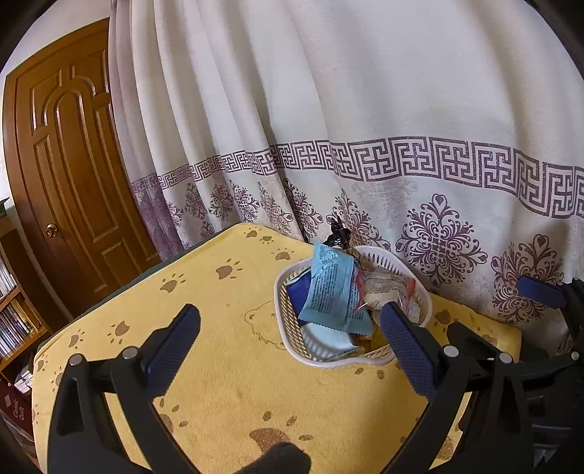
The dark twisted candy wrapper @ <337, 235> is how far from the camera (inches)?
Somewhere near 11.7 in.
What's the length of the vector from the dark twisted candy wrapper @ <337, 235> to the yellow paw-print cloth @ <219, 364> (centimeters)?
The distance is about 24.2 cm.
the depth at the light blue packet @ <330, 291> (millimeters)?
Close to 217 mm.
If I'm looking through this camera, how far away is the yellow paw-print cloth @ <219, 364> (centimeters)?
Depth: 26.3 cm.
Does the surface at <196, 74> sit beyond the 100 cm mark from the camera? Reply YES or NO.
NO
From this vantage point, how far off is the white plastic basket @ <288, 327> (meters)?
It's 0.231 m away.
